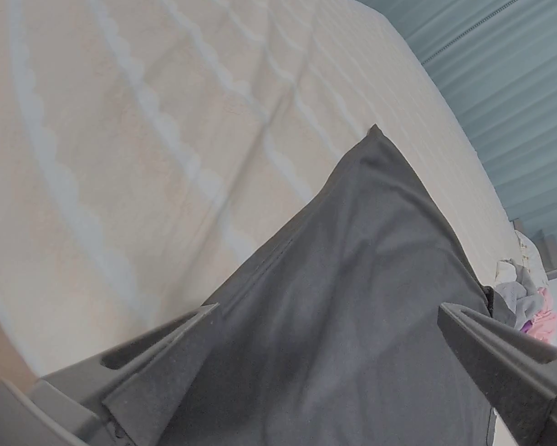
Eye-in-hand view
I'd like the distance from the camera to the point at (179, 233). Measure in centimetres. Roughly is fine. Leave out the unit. 15
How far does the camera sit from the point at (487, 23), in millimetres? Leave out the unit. 682
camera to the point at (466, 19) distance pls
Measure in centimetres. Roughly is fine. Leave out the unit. 75
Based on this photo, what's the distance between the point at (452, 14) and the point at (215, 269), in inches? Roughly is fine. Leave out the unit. 66
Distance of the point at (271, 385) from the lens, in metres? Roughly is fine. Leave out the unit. 0.13
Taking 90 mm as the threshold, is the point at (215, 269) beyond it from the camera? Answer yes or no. Yes
